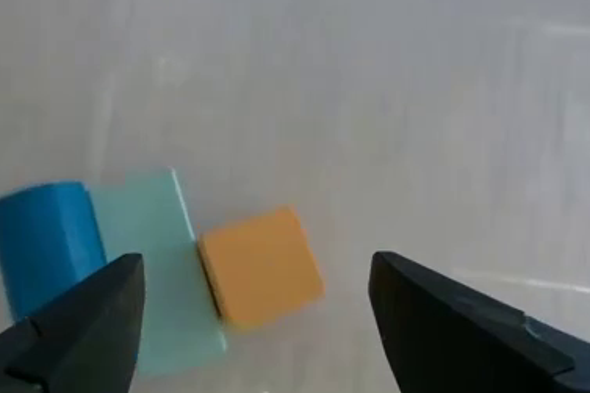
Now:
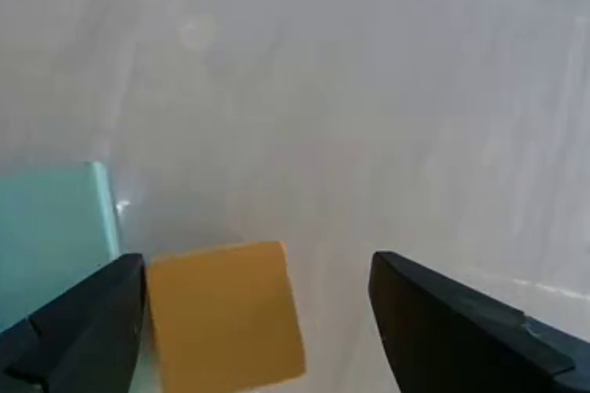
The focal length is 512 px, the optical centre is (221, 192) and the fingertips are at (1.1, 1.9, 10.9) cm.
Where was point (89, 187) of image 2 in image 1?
[169, 187]
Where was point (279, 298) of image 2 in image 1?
[297, 245]
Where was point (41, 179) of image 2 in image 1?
[133, 186]
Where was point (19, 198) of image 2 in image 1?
[118, 201]
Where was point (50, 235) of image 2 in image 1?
[144, 227]
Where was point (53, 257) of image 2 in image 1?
[147, 242]
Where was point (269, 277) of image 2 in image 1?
[288, 232]
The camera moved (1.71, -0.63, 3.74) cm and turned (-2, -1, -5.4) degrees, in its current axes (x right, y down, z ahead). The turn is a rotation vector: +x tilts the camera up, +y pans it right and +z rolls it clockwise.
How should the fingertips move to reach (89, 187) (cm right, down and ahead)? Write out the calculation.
Same point in image 1: (169, 187)
Lens distortion: small
Corrected for the turn = (169, 187) rotated by (2, 1, 5.4) degrees = (179, 165)
Shift in x = 179 − 89 = 90 px
Pixels from centre = 179 − 221 = -42 px
Depth = (focal length × move right − pixels from centre × move ahead) ÷ shift = (512 × 1.71 − (-42) × 3.74) ÷ 90 = (875.52 − (-157.08)) ÷ 90 = 1032.6 ÷ 90 = 11.5 cm
Right of the camera = (x − centre x) × depth ÷ focal length = (89 − 221) × 11.5 ÷ 512 = -3.0 cm
Down from the camera = (y − centre y) × depth ÷ focal length = (187 − 192) × 11.5 ÷ 512 = -0.1 cm
From the fingertips = (right, down, depth) − fingertips = (-3.0, -0.1, 11.5) − (1.1, 1.9, 10.9) = (-4.1, -2.0, 0.6) cm
Between the fingers? maybe
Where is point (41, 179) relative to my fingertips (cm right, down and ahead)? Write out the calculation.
Same point in image 1: (133, 186)
Lens distortion: small
Corrected for the turn = (133, 186) rotated by (2, 1, 5.4) degrees = (144, 160)
Shift in x = 144 − 41 = 103 px
Pixels from centre = 144 − 221 = -77 px
Depth = (focal length × move right − pixels from centre × move ahead) ÷ shift = (512 × 1.71 − (-77) × 3.74) ÷ 103 = (875.52 − (-287.98)) ÷ 103 = 1163.5 ÷ 103 = 11.3 cm
Right of the camera = (x − centre x) × depth ÷ focal length = (41 − 221) × 11.3 ÷ 512 = -4.0 cm
Down from the camera = (y − centre y) × depth ÷ focal length = (179 − 192) × 11.3 ÷ 512 = -0.3 cm
From the fingertips = (right, down, depth) − fingertips = (-4.0, -0.3, 11.3) − (1.1, 1.9, 10.9) = (-5.1, -2.2, 0.4) cm
Between the fingers? no
